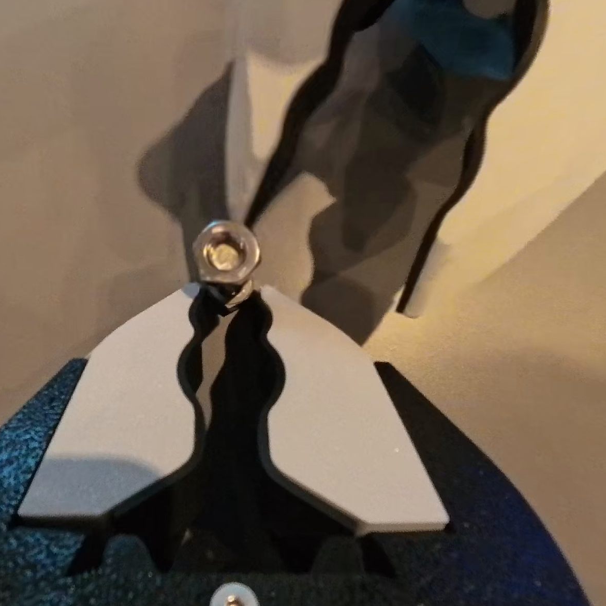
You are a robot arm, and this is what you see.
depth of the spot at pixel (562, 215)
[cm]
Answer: It's about 17.6 centimetres away.
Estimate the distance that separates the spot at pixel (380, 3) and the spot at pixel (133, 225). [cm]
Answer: About 10.0 centimetres, straight-line.
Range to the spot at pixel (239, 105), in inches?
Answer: Maybe 4.1 inches.
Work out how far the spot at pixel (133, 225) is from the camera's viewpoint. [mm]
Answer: I'd estimate 146 millimetres.
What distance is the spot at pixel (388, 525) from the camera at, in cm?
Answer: It's about 6.5 centimetres away.
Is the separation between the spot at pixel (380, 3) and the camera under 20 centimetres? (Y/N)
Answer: Y
